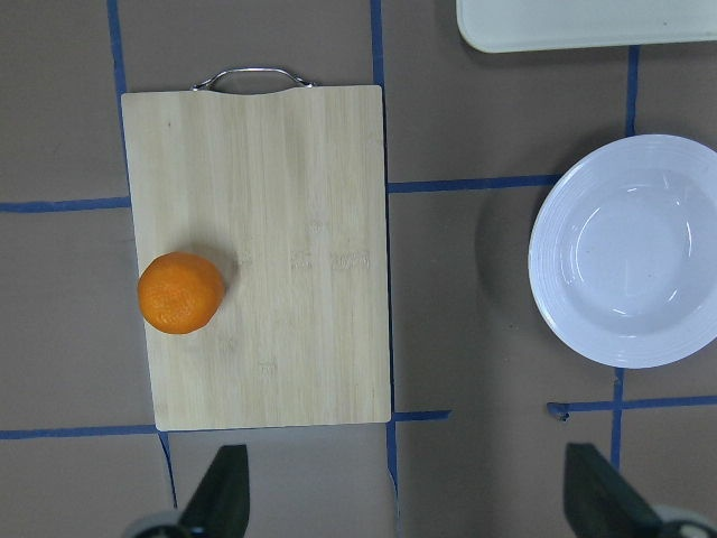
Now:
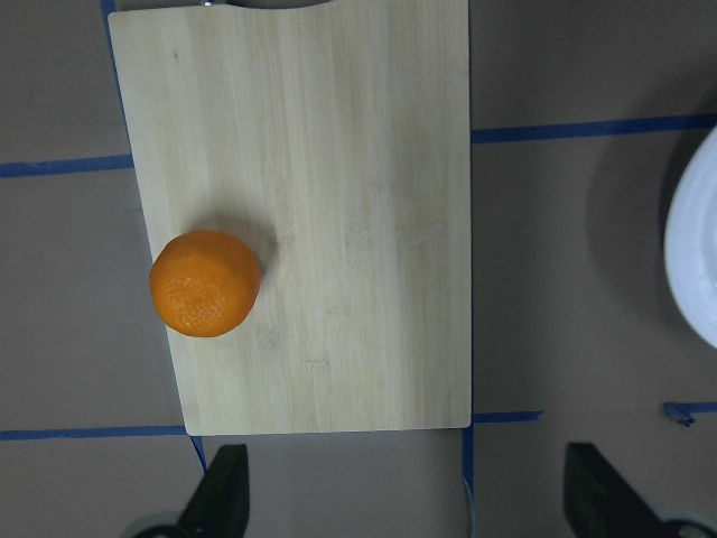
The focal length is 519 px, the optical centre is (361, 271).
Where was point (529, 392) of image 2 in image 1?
[440, 393]
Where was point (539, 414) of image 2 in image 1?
[448, 413]
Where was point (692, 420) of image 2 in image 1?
[569, 417]
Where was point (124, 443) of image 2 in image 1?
[101, 439]
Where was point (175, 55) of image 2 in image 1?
[168, 124]
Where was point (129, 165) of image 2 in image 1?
[127, 205]
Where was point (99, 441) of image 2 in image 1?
[79, 437]
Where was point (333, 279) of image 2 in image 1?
[281, 295]
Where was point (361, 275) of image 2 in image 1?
[303, 292]
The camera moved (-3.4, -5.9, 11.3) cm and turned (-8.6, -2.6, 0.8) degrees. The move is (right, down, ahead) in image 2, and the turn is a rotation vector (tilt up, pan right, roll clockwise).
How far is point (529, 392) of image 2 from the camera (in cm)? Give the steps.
Match in image 1: (440, 393)
Lens distortion: small
Corrected for the turn = (440, 393) rotated by (8.6, 2.6, -0.8) degrees = (463, 312)
Shift in y = 312 - 392 = -80 px
Pixels from centre = 312 - 271 = 41 px
Depth = (focal length * move down - pixels from centre * move ahead) / shift = (519 * (-5.9) - 41 * 11.3) / (-80) = (-3062.1 - 463.3) / (-80) = -3525.4 / (-80) = 44.1 cm
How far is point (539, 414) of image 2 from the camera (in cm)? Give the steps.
Match in image 1: (448, 413)
Lens distortion: small
Corrected for the turn = (448, 413) rotated by (8.6, 2.6, -0.8) degrees = (471, 331)
Shift in y = 331 - 414 = -83 px
Pixels from centre = 331 - 271 = 60 px
Depth = (focal length * move down - pixels from centre * move ahead) / shift = (519 * (-5.9) - 60 * 11.3) / (-83) = (-3062.1 - 678) / (-83) = -3740.1 / (-83) = 45.1 cm
